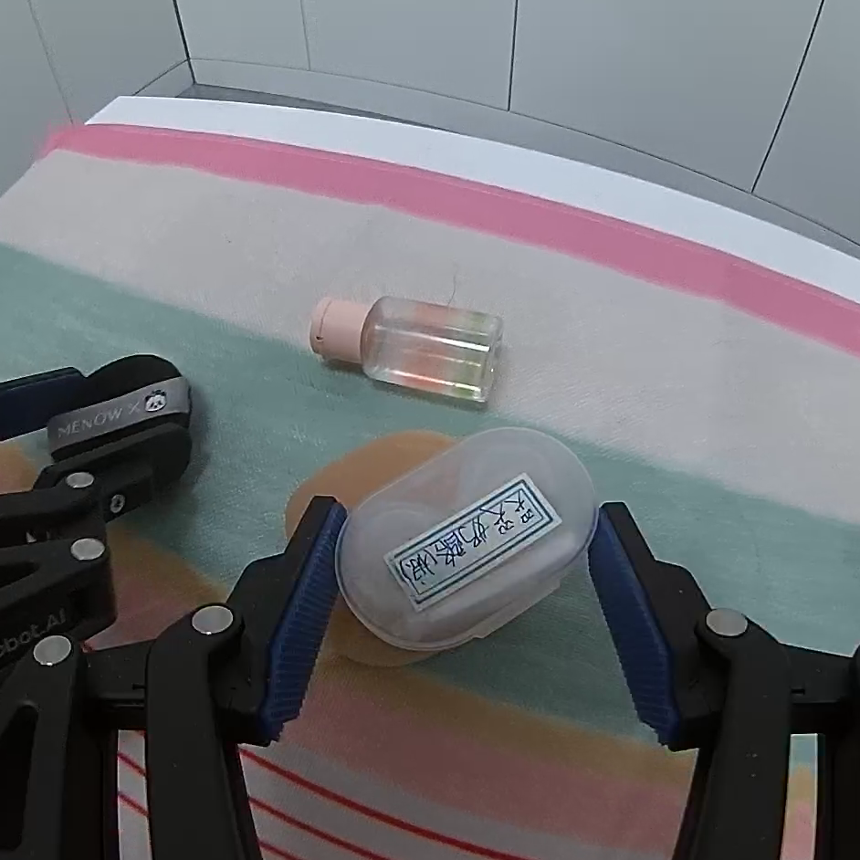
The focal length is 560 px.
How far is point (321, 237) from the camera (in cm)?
22.9
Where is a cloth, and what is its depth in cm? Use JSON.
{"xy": [477, 807], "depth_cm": 11.4}
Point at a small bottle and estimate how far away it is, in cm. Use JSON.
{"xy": [416, 346], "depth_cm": 17.5}
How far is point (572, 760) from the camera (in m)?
0.121
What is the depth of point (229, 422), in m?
0.179
